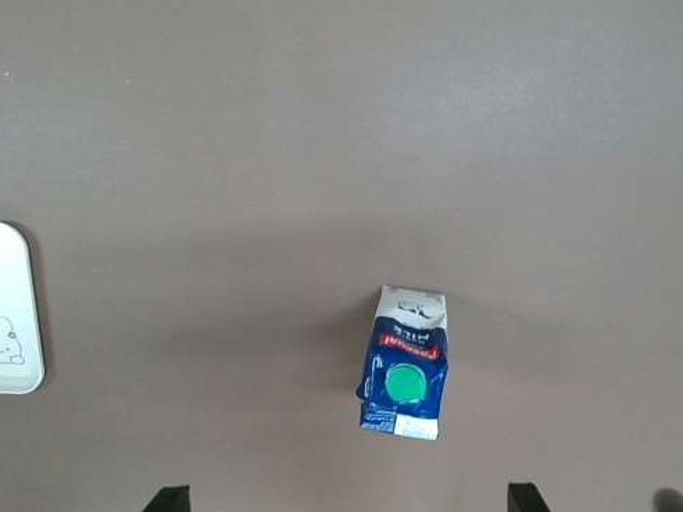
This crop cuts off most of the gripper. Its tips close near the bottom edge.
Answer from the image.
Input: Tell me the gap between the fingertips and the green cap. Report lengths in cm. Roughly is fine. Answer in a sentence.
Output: The gap is 29 cm.
